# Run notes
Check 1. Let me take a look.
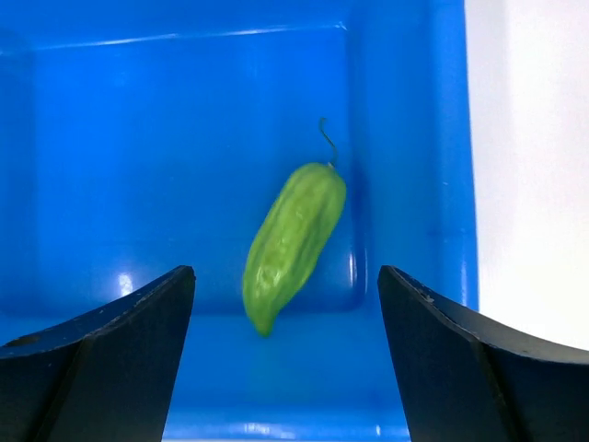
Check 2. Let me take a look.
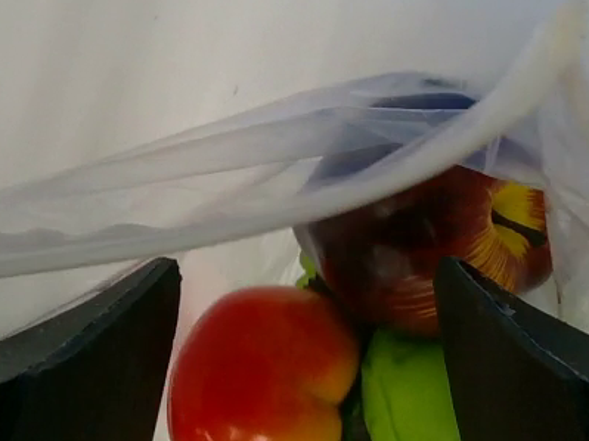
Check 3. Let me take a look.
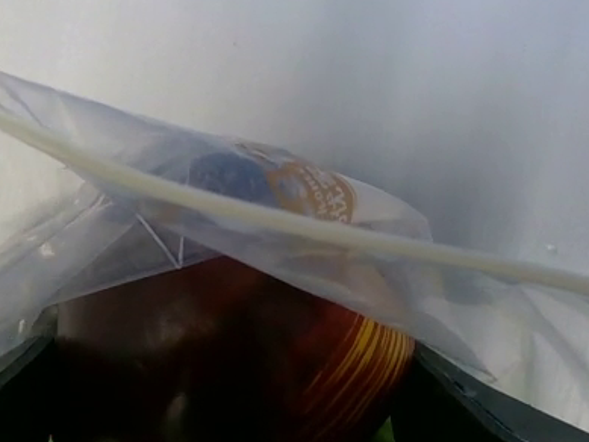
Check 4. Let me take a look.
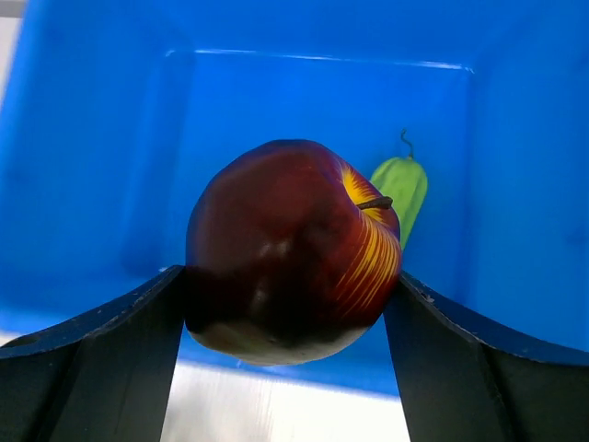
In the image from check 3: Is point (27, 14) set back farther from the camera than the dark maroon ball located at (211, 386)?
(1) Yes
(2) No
(1)
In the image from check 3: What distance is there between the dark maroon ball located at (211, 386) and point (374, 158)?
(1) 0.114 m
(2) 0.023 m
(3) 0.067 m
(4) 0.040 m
(1)
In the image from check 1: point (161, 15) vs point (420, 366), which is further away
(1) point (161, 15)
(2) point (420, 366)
(1)
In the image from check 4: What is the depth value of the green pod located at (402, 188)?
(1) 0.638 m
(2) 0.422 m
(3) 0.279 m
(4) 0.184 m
(3)
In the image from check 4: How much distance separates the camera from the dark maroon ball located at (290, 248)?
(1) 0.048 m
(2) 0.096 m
(2)
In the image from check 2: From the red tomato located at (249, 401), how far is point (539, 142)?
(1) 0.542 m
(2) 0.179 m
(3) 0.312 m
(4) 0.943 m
(2)
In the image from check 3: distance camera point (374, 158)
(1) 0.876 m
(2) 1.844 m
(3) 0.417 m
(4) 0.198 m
(4)
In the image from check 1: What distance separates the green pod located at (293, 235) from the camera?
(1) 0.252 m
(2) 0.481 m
(1)
